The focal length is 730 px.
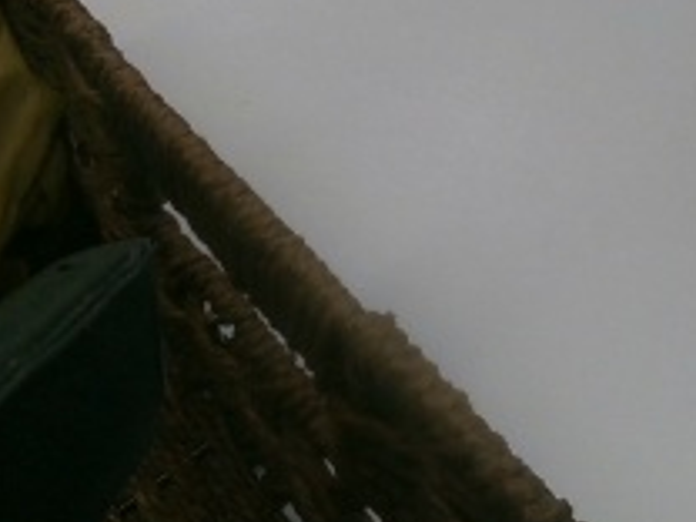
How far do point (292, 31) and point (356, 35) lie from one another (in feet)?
0.10

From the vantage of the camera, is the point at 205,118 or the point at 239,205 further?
the point at 205,118

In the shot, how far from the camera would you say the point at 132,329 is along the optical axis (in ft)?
0.28

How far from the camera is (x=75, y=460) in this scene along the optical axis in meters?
0.08

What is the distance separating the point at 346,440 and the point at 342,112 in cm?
19.2

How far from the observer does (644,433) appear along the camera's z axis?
22.5 cm

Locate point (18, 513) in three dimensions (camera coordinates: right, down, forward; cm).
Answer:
(-2.9, 2.2, 6.7)

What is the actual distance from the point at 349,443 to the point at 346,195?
15.3 cm

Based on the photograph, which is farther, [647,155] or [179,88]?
[179,88]

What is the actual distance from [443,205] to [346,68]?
8.7 centimetres

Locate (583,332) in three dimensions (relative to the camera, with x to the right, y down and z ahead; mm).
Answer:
(82, 25, 246)

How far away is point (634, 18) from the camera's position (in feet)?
1.13

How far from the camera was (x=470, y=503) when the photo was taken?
0.11 m

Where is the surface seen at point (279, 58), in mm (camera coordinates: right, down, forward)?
(-30, -91, 325)

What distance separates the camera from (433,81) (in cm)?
31.7

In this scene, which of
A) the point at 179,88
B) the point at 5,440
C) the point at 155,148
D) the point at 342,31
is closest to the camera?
the point at 5,440

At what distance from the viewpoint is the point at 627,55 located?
1.076ft

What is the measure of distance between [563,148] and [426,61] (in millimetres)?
76

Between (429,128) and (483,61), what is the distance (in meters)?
0.05

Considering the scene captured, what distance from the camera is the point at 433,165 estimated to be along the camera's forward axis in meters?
0.29

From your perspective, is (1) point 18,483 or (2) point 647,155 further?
(2) point 647,155

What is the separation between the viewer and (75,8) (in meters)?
0.17

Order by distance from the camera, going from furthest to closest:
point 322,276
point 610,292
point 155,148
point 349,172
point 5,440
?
point 349,172
point 610,292
point 155,148
point 322,276
point 5,440
